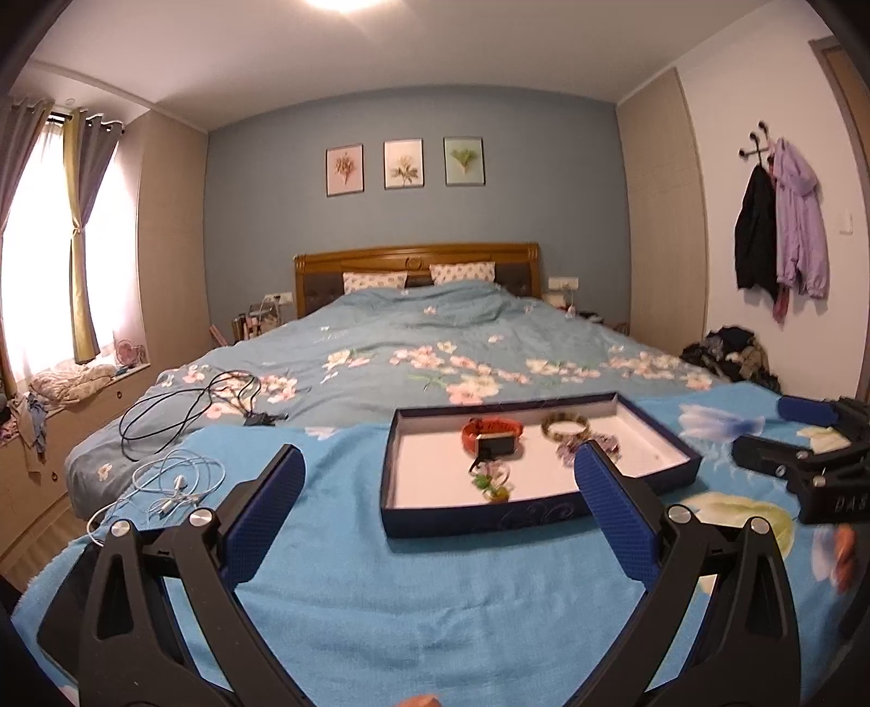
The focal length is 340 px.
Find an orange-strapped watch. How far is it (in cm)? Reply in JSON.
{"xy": [488, 438], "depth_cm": 33.7}
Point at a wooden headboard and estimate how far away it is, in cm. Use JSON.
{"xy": [318, 280], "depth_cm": 231.0}
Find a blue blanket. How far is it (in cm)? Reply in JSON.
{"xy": [511, 617], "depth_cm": 15.3}
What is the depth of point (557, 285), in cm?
245.7
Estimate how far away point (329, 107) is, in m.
2.065
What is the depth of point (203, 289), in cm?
233.5
